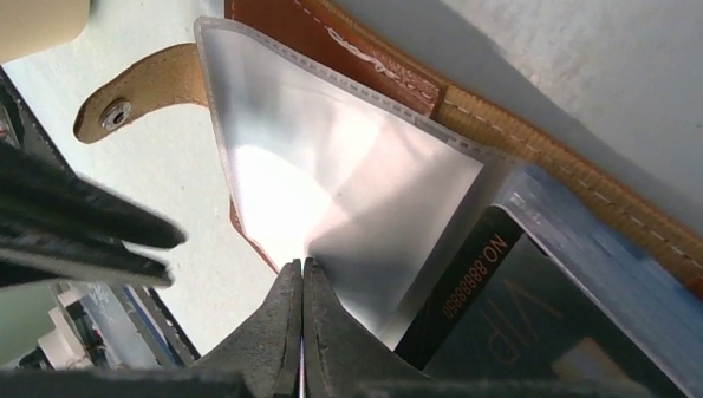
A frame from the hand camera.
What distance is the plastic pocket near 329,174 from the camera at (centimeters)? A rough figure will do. 12 centimeters
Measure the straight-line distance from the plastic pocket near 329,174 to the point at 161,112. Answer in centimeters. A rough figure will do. 10 centimeters
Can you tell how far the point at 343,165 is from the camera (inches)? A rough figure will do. 4 inches
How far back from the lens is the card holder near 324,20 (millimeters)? 101 millimeters
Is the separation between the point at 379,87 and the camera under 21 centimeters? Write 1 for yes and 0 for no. 1
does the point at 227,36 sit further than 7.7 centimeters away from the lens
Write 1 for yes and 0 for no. 1
